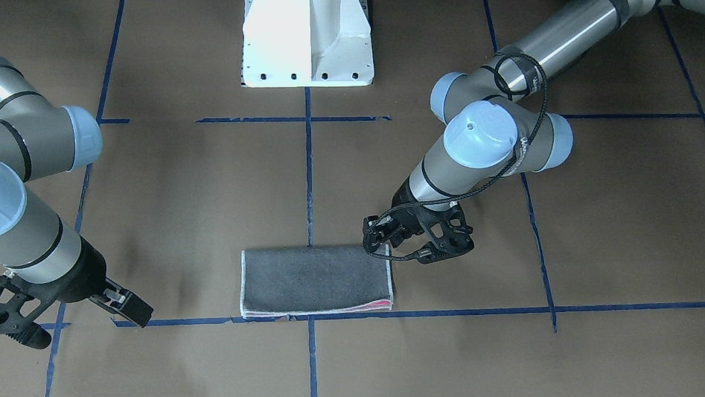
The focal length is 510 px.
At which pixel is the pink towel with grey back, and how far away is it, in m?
(276, 281), 0.846 m
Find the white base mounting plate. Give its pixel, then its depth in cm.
(294, 34), 99.9 cm
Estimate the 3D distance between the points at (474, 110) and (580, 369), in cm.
46.8
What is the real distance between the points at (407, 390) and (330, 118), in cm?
53.7
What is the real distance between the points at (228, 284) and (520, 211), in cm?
53.3
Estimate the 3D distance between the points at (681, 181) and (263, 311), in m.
0.814
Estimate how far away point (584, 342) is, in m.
0.839
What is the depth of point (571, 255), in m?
0.899
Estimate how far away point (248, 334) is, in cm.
81.7
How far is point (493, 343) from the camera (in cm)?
82.9
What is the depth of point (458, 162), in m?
0.624
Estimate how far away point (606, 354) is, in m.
0.829
